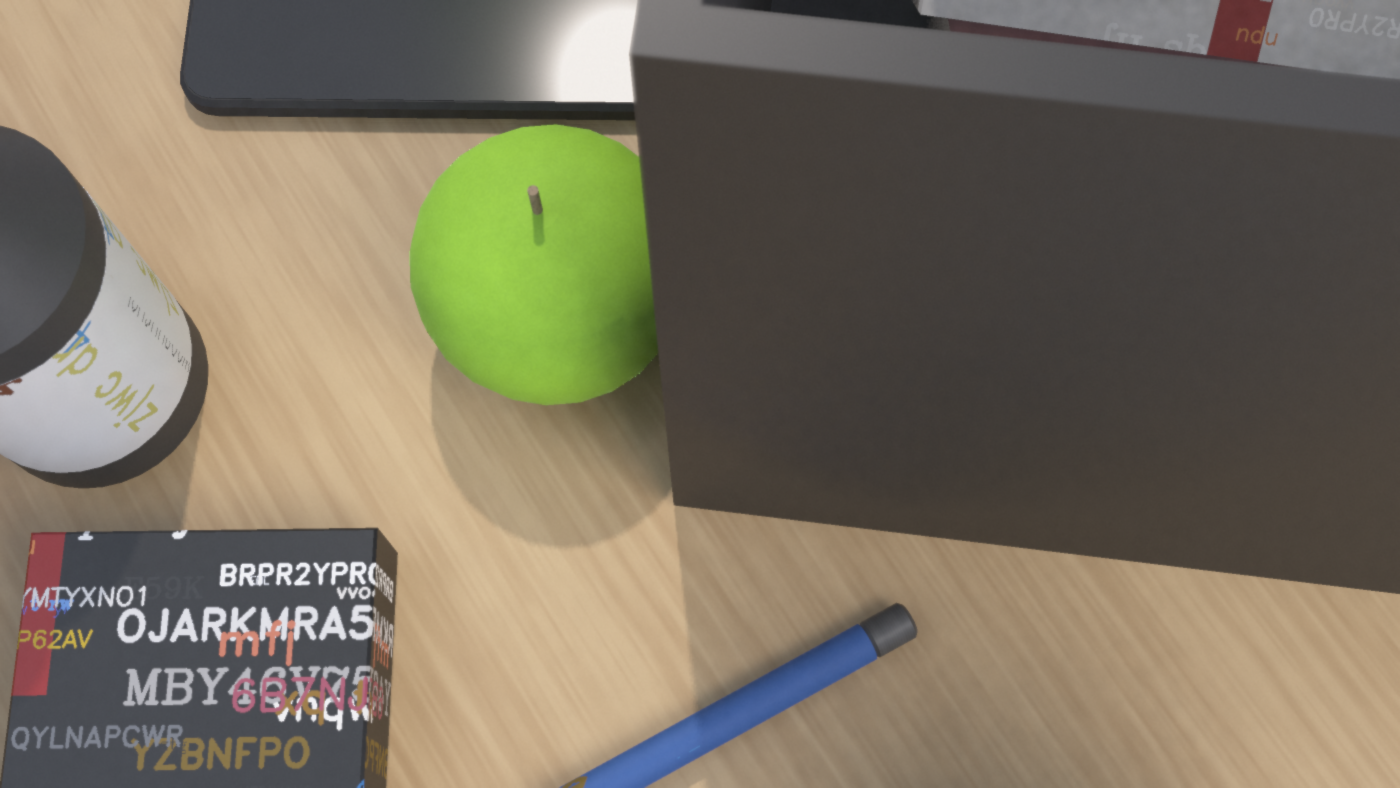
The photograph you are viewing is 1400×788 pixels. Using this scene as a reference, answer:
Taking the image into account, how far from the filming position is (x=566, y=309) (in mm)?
373

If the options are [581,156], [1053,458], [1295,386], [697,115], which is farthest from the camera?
[581,156]

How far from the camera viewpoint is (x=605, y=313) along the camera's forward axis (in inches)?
14.83

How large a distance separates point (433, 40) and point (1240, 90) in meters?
0.291

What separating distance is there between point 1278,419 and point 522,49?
0.781 feet

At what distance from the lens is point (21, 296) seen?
335mm

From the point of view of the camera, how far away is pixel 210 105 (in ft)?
1.469

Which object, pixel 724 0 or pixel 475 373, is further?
pixel 475 373

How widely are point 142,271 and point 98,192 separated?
0.075 meters

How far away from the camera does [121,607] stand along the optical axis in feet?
1.253

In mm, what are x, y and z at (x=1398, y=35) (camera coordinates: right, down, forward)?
(167, -86, 390)

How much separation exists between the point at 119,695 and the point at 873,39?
0.839ft

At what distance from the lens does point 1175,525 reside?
374 millimetres

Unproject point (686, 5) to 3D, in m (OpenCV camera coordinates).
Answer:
(-0.002, -0.050, 0.209)

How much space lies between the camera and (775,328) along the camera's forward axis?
29.0 cm

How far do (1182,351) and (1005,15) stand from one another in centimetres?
14.2

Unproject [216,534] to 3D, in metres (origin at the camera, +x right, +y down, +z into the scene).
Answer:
(-0.115, 0.033, 0.387)

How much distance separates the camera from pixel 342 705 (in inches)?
14.72

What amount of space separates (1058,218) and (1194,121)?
3.3 centimetres

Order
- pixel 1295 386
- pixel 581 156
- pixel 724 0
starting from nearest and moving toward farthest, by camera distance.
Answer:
pixel 724 0 < pixel 1295 386 < pixel 581 156

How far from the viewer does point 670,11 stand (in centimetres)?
20.9

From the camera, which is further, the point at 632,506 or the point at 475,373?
the point at 632,506

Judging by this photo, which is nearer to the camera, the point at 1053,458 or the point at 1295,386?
the point at 1295,386
